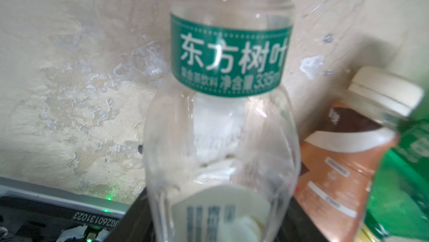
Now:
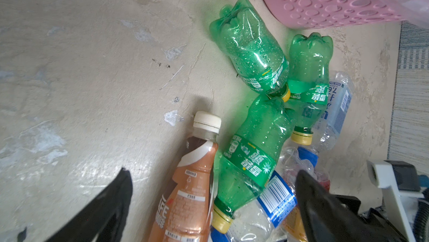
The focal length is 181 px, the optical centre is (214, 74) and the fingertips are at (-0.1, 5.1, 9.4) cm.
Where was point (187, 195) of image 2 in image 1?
[326, 197]
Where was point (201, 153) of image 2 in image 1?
[365, 144]
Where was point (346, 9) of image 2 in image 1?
out of view
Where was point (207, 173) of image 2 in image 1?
[367, 178]
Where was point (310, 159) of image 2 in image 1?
out of view
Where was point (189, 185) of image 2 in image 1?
[332, 183]
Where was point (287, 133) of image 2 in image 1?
out of view
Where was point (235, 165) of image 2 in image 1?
[428, 184]
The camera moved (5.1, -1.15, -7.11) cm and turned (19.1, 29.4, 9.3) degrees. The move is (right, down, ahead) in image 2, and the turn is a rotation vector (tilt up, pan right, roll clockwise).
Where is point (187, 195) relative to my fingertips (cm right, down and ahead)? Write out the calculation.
In image 1: (326, 197)
Lens distortion: small
With the camera's turn undone = (326, 197) rotated by (-19.1, -29.4, -9.3) degrees = (259, 254)
Parallax in x = 259 − 187 = 72 px
Pixels from centre = 259 − 214 = 45 px
Depth = (focal length × move right − pixels from centre × move ahead) / parallax = (181 × 5.1 − 45 × (-7.11)) / 72 = (923.1 − (-319.95)) / 72 = 1243.05 / 72 = 17.3 cm
Right of the camera ≈ -2.5 cm
Down from the camera ≈ 10.8 cm
Offset = (right, down, depth) − fingertips = (-2.5, 10.8, 17.3) − (-0.1, 5.1, 9.4) = (-2.4, 5.7, 7.9) cm
Between the fingers? no
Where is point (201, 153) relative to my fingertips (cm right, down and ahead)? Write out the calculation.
In image 1: (365, 144)
Lens distortion: small
With the camera's turn undone = (365, 144) rotated by (-19.1, -29.4, -9.3) degrees = (271, 178)
Parallax in x = 271 − 201 = 70 px
Pixels from centre = 271 − 214 = 57 px
Depth = (focal length × move right − pixels from centre × move ahead) / parallax = (181 × 5.1 − 57 × (-7.11)) / 70 = (923.1 − (-405.27)) / 70 = 1328.37 / 70 = 19.0 cm
Right of the camera ≈ -1.3 cm
Down from the camera ≈ 7.7 cm
Offset = (right, down, depth) − fingertips = (-1.3, 7.7, 19.0) − (-0.1, 5.1, 9.4) = (-1.2, 2.6, 9.6) cm
Between the fingers? no
